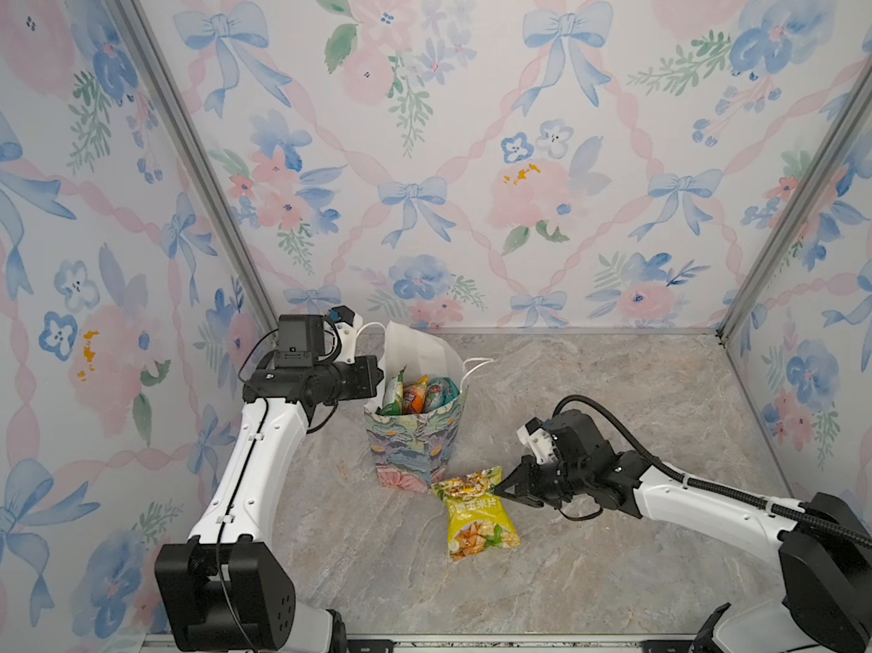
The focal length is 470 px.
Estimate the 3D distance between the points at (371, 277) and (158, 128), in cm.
47.9
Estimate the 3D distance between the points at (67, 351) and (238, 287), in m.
0.522
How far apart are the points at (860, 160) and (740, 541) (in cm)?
77.2
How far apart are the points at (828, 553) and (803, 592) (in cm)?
7.2
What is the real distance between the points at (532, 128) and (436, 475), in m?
0.686
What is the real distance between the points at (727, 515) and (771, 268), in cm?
80.0
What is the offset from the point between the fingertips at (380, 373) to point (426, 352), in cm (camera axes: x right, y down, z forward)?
7.4, -4.1, 5.5
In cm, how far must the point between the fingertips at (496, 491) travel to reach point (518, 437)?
10.3
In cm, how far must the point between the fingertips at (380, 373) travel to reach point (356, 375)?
10.4
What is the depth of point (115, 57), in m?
0.722
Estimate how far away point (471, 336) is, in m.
1.218
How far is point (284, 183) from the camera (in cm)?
96.0
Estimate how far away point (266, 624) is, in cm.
42.9
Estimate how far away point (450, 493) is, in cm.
81.7
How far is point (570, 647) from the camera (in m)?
0.788
